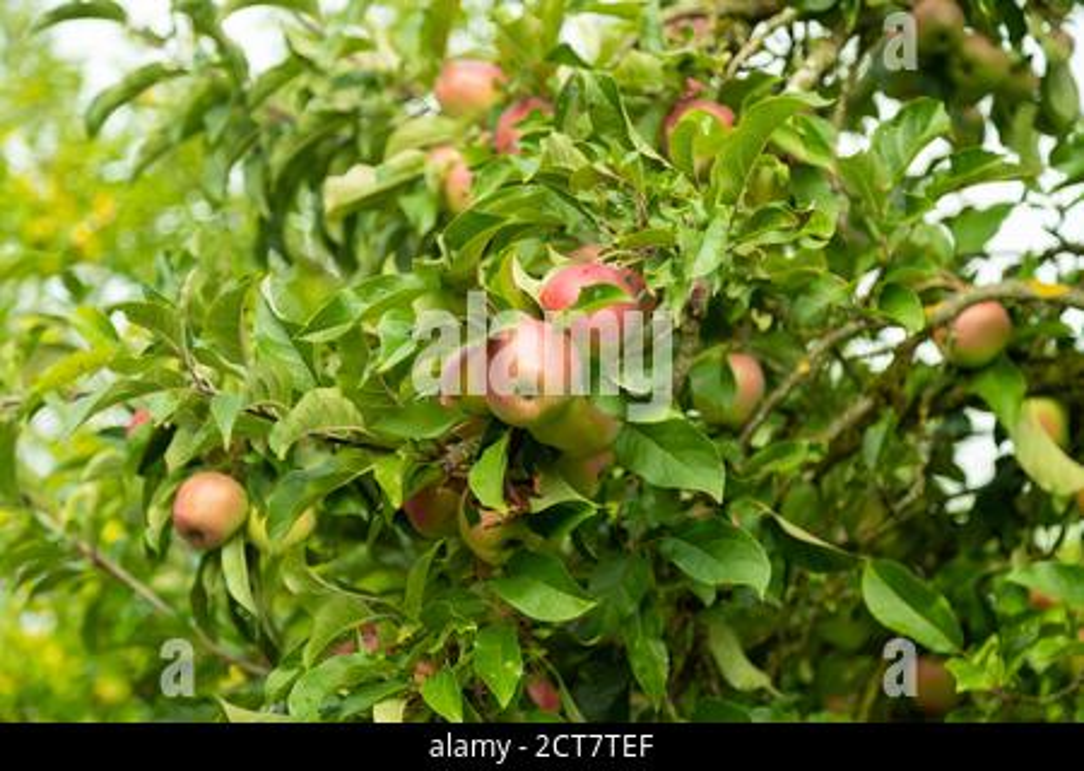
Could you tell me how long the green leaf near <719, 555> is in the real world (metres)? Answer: 0.08 m.
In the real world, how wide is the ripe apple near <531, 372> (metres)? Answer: 0.07 m.
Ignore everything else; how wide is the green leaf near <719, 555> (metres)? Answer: 0.04 m.
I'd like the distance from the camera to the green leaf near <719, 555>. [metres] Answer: 1.88 m.
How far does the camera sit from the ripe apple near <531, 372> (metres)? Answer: 1.70 m.
